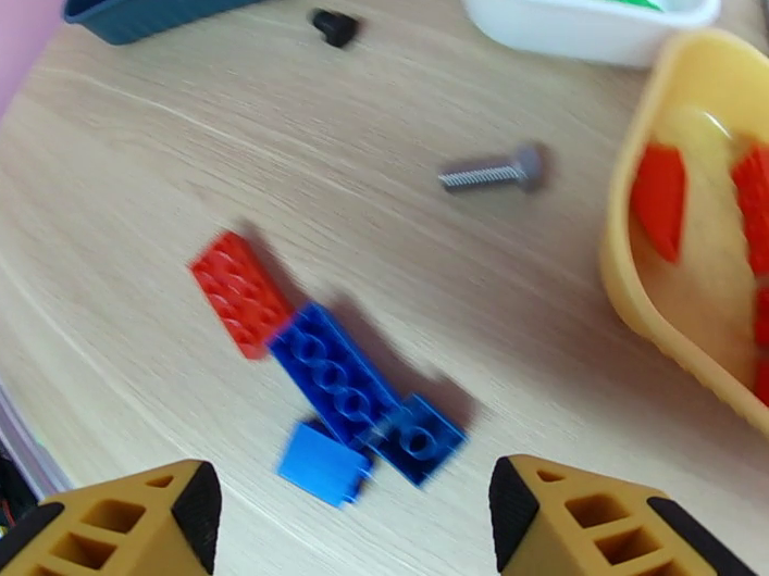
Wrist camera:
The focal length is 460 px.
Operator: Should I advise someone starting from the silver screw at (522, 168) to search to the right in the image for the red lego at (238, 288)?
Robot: No.
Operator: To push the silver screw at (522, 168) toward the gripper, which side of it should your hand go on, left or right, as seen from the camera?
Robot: Right.
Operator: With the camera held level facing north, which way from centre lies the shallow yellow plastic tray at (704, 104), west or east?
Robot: East.
